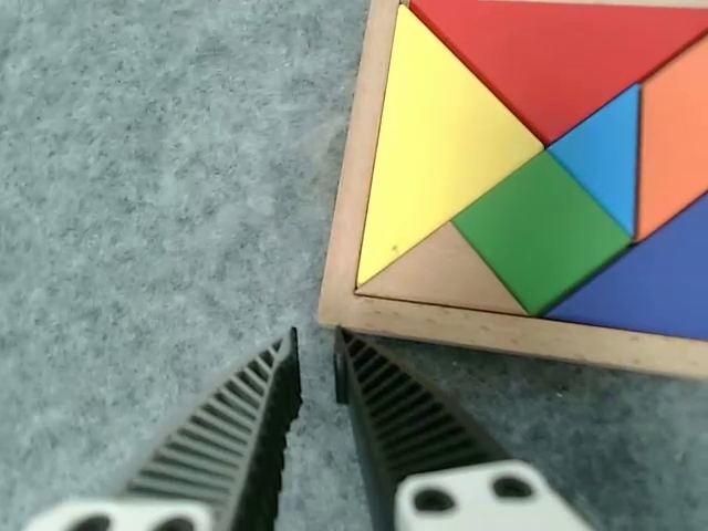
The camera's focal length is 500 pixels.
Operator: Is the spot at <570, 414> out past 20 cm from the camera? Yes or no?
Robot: no
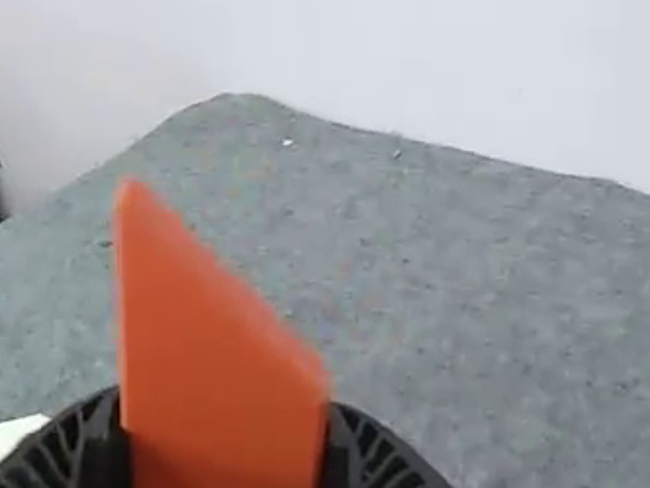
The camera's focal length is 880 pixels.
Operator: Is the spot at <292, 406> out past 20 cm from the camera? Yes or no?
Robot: no
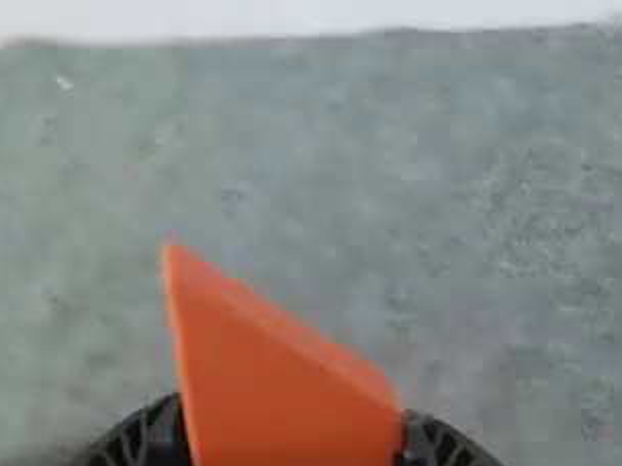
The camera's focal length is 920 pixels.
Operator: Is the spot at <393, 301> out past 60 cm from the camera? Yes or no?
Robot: no
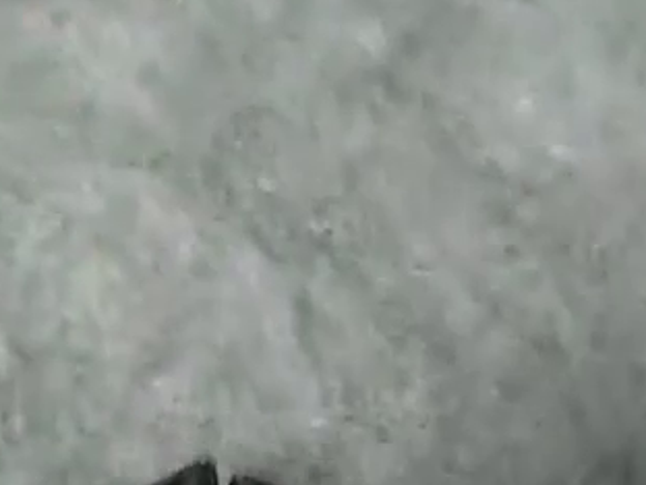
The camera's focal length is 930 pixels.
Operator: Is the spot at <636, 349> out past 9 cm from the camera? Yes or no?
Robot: yes
